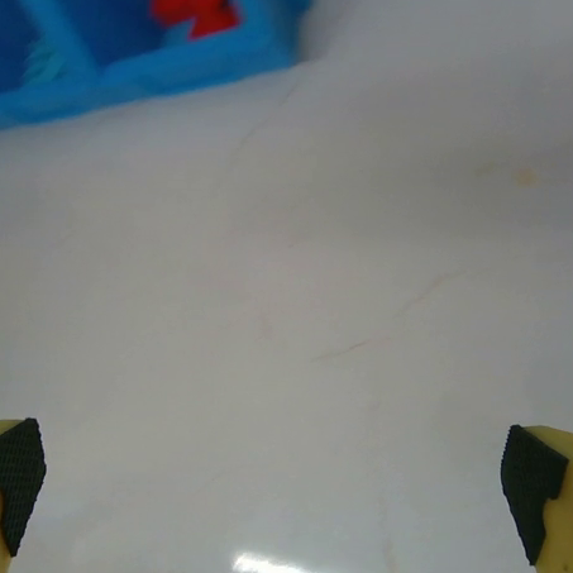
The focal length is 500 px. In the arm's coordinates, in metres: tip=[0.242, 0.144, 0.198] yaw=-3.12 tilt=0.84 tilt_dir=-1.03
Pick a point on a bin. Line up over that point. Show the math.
Bin: pixel (55, 86)
Spot straight below the gripper: (449, 413)
Offset right in the picture ≈ -0.263 m
Offset up in the picture ≈ 0.239 m
Picture right, in the arm's axes = (cos(yaw), sin(yaw)) = (cos(-3.12), sin(-3.12)) = (-1.000, -0.022)
Picture up, in the arm's axes = (-sin(yaw), cos(yaw)) = (0.022, -1.000)
Move = offset right × picture right + offset up × picture up = -0.263 × (-1.000, -0.022) + 0.239 × (0.022, -1.000) = (0.268, -0.233) m
Target = tip + move = (0.242, 0.144) + (0.268, -0.233) = (0.510, -0.089) m
Length of the move = √(0.268² + (-0.233)²) = 0.355 m
Lined up already (within 0.02 m)? 0.355 ≥ 0.02, so no
